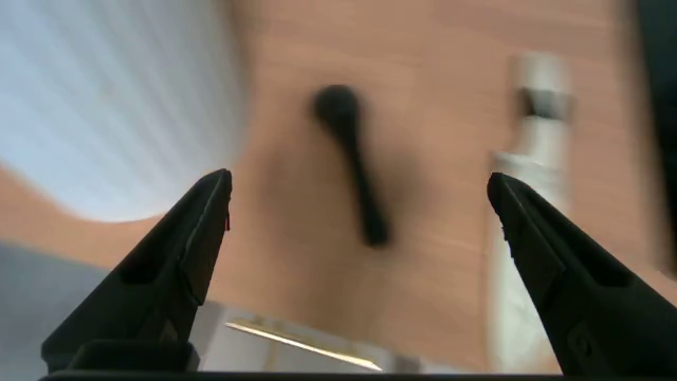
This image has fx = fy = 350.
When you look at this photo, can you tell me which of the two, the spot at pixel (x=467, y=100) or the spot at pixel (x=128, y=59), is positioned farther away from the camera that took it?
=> the spot at pixel (x=467, y=100)
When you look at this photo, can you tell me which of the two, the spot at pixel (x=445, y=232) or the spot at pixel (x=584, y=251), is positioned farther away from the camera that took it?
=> the spot at pixel (x=445, y=232)
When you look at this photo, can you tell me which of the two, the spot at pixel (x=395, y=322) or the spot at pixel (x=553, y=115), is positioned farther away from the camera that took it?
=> the spot at pixel (x=553, y=115)
